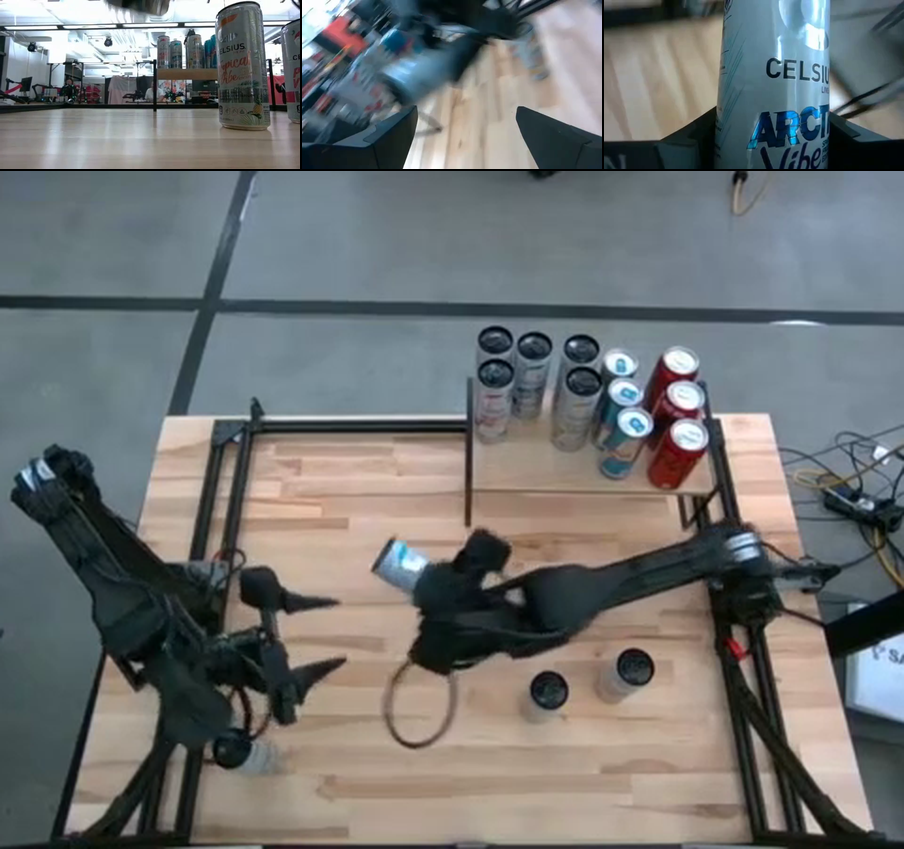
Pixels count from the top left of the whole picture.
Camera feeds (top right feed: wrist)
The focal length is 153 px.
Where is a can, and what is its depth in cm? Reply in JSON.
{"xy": [773, 84], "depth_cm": 6.5}
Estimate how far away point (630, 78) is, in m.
0.33
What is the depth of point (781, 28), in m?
0.07
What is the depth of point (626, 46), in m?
0.36
